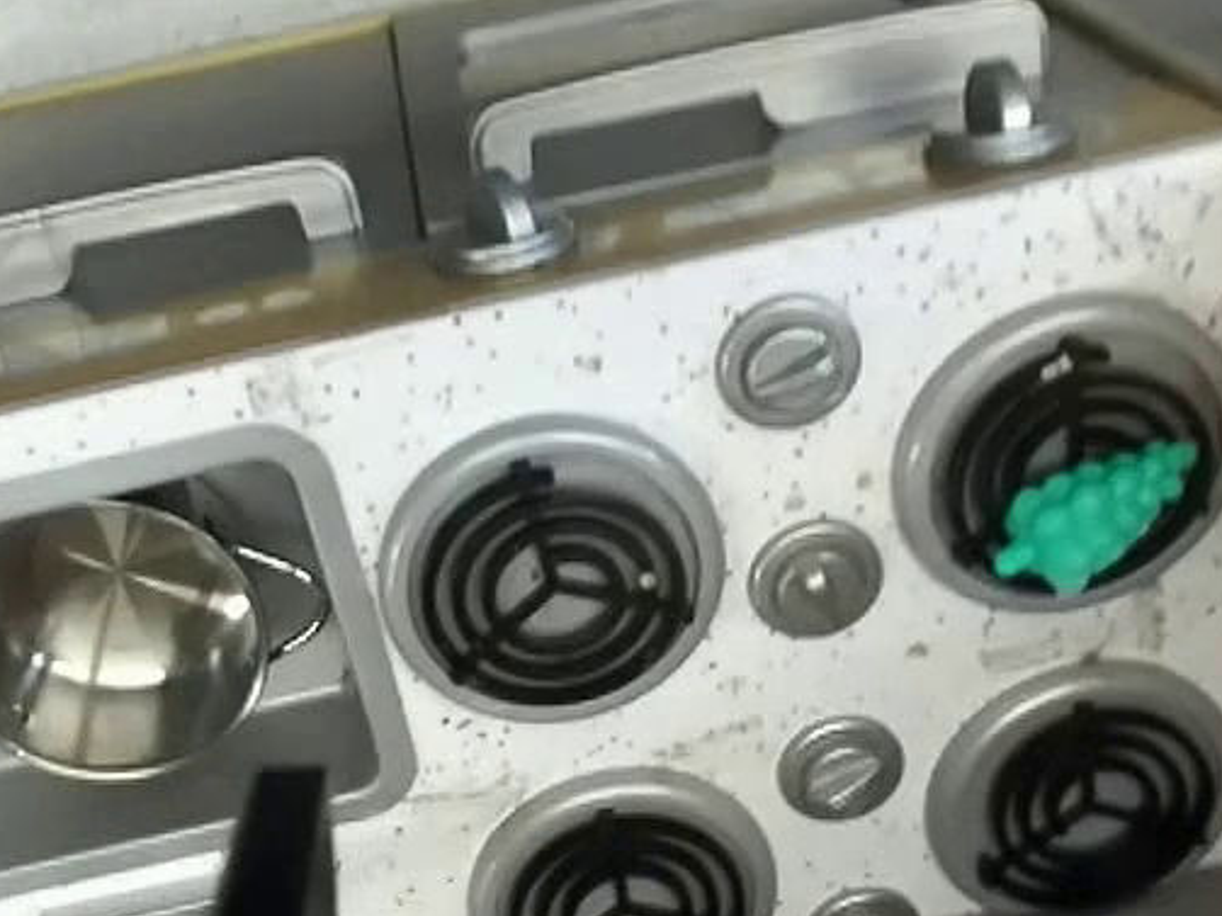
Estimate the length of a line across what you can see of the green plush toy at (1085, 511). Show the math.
Real size ≈ 7.3 cm
Endpoints: (1018, 580), (1157, 440)
Size in the image = √((1157 - 1018)² + (580 - 440)²) = 197 px
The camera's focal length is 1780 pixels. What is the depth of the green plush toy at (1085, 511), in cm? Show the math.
Depth = focal length · real size / size in the image = 1780 · 7.3 / 197 = 66.0 cm
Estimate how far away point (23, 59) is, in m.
1.112
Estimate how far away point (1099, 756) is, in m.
0.756
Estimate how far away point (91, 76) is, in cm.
108.8
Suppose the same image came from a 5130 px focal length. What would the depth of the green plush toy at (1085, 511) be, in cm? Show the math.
Depth = focal length · real size / size in the image = 5130 · 7.3 / 197 = 190.1 cm
